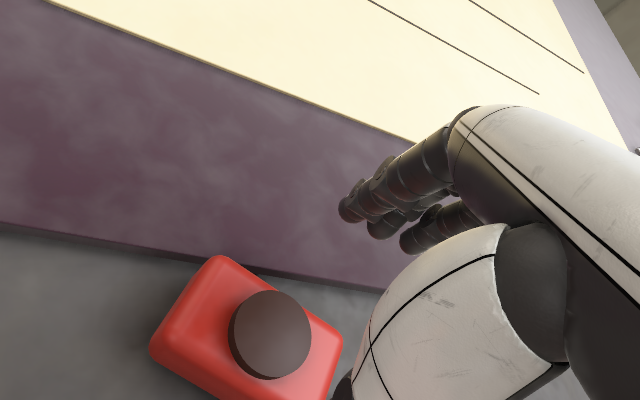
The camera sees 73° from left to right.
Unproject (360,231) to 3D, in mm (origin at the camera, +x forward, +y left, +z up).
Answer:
(470, -44, -34)

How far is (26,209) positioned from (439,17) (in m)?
0.78

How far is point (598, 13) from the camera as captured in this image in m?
1.68

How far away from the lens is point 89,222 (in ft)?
1.07

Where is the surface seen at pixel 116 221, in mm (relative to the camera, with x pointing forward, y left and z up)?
(337, 158, -17)

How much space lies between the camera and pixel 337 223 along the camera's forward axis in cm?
45.7

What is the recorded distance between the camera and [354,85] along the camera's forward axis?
0.58 metres

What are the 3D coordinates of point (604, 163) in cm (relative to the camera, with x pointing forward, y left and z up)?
(9.7, -6.4, 0.8)

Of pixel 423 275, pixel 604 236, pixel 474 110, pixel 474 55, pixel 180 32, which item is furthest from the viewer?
pixel 474 55

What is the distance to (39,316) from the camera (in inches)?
11.72

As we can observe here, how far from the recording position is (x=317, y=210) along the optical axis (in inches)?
17.76

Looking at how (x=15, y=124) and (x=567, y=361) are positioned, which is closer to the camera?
(x=567, y=361)

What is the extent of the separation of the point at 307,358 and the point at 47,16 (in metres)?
0.38

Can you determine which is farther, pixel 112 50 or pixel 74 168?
pixel 112 50

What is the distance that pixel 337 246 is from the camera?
44.3cm

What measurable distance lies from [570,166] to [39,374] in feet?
1.07

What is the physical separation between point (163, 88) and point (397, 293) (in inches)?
14.82

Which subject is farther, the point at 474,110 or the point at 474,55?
the point at 474,55

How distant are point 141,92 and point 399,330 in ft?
1.23

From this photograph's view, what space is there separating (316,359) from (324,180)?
0.681ft

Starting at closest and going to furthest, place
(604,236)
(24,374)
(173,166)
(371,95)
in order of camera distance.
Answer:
(604,236), (24,374), (173,166), (371,95)

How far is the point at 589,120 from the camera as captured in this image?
1.02 m

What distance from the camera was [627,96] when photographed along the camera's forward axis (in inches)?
52.23
